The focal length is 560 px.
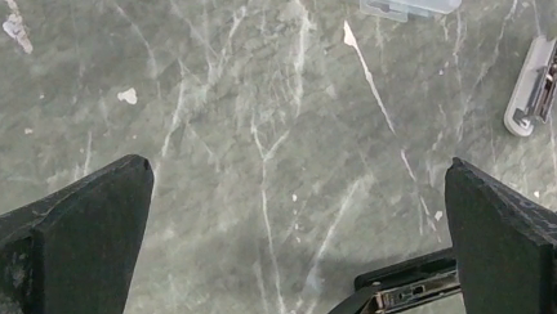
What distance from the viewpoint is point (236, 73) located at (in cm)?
40.5

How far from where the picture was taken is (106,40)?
37.5 cm

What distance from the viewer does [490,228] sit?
0.354 ft

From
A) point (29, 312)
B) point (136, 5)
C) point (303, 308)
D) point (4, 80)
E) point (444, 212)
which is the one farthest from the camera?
point (444, 212)

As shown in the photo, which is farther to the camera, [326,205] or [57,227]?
[326,205]

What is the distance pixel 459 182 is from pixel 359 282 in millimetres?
298

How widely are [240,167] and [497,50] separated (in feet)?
0.89

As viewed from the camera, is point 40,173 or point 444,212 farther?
point 444,212

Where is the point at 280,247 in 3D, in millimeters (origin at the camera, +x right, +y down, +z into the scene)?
(2, 64, 406)

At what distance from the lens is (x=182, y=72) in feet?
1.28

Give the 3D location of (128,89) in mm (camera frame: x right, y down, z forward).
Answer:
(-100, -46, 377)

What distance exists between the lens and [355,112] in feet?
1.44

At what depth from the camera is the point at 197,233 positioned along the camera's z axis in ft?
1.27

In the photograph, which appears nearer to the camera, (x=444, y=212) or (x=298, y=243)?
(x=298, y=243)

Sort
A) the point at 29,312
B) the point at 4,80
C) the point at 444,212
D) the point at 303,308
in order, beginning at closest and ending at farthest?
the point at 29,312 < the point at 4,80 < the point at 303,308 < the point at 444,212

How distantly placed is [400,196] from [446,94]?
0.331 ft

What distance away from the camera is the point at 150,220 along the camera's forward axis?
376 millimetres

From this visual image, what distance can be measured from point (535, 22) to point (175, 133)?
366 millimetres

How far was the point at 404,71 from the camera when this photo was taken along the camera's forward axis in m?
0.46

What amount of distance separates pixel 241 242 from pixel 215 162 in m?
0.06

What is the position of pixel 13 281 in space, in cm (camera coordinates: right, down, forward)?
(-3.9, 1.8, 8.8)

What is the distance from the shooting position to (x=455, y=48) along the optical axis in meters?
0.48

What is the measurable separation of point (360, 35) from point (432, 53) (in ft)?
0.23
